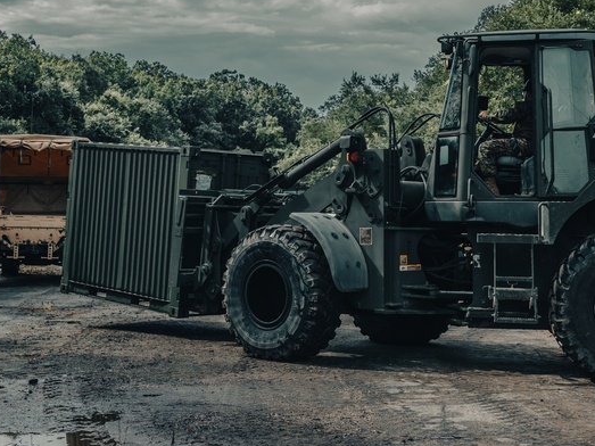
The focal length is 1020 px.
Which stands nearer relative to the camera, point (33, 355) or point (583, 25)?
point (33, 355)

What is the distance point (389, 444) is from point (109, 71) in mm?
61327

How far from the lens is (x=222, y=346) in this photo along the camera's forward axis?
12.0m

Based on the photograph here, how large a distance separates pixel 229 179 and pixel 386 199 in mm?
3280

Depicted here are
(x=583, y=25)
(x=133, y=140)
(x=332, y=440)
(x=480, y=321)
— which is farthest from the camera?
(x=133, y=140)

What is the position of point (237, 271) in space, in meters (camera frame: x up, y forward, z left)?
(-0.52, 11.09, 0.65)

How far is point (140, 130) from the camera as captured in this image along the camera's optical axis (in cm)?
4865

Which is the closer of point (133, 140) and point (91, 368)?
point (91, 368)

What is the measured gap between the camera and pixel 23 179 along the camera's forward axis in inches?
847

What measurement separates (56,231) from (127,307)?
14.9 ft

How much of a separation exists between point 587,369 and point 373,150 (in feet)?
10.5

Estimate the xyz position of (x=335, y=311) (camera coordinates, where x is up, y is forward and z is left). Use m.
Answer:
(-0.91, 10.66, -0.39)

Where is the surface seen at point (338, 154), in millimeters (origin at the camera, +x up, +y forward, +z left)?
(776, 11498, -460)

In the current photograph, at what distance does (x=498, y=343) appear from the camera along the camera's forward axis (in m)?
12.8

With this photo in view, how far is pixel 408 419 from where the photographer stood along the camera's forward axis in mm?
7872

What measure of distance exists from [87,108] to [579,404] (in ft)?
126

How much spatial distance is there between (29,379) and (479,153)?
194 inches

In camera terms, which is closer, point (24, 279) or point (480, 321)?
point (480, 321)

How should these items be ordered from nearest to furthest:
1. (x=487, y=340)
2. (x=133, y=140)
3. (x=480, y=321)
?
(x=480, y=321) < (x=487, y=340) < (x=133, y=140)

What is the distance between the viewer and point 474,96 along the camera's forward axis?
10322mm

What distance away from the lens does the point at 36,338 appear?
12.5 m

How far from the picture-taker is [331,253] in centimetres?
1059

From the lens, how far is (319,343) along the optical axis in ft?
35.0
